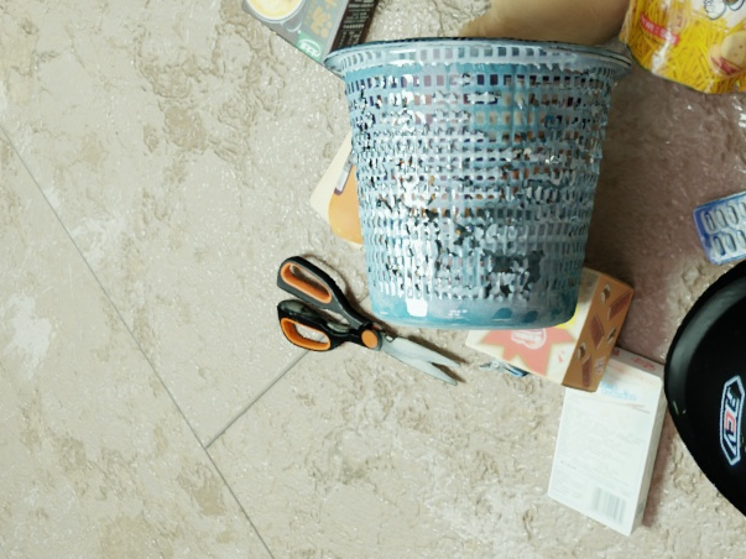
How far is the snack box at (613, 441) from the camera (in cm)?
96.9
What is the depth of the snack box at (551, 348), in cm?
92.5
